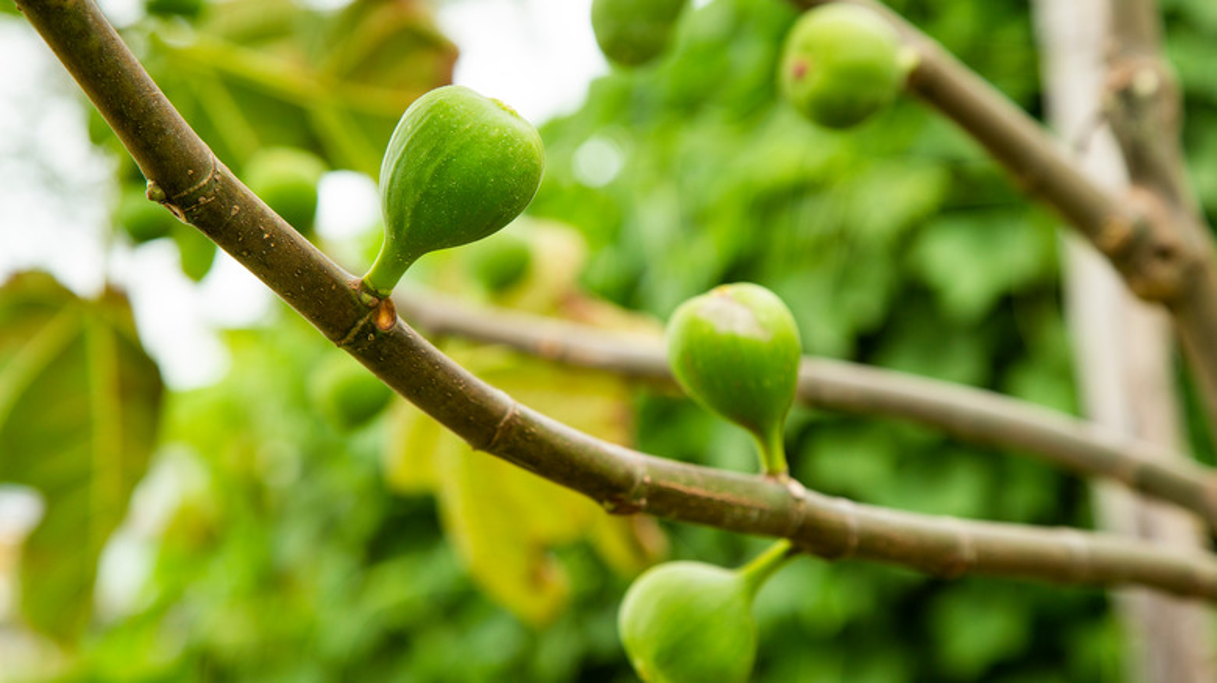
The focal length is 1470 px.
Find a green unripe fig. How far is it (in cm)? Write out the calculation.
Location: (451, 178)
Edges: (362, 287), (507, 106)
Apparent size = √((507 − 362)² + (287 − 106)²) = 232 px
True size ≈ 3.6 cm
Distance = focal length × true size ÷ apparent size = 1470 × 3.6 ÷ 232 = 22.8 cm
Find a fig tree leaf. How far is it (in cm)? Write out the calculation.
Location: (514, 496)
Edges: (454, 343), (567, 599)
Apparent size = √((567 − 454)² + (599 − 343)²) = 280 px
True size ≈ 9.2 cm
Distance = focal length × true size ÷ apparent size = 1470 × 9.2 ÷ 280 = 48.3 cm
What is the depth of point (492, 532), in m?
0.48
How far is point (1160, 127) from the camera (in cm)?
36.6
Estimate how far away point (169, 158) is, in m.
0.21
